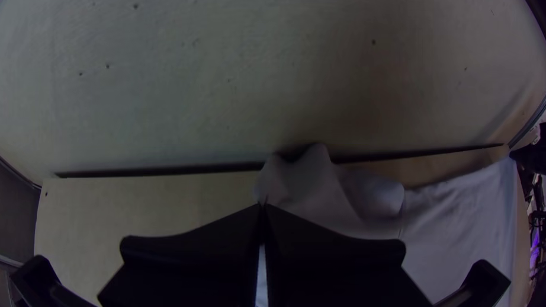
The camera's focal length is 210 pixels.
How far does pixel [352, 95] lie from the point of view of this shot?
16.9 centimeters
Tell me which of pixel [255, 16] and pixel [176, 147] sits nearer to the lens.
pixel [255, 16]
Estimate, in the real 3D scene, the distance from pixel [255, 16] to pixel [352, 95].
10.9 centimeters
Could you estimate how far pixel [197, 160] is from the camera?
22.1 centimeters
Estimate how far from the lens pixel [248, 10] is.
9.7 centimeters
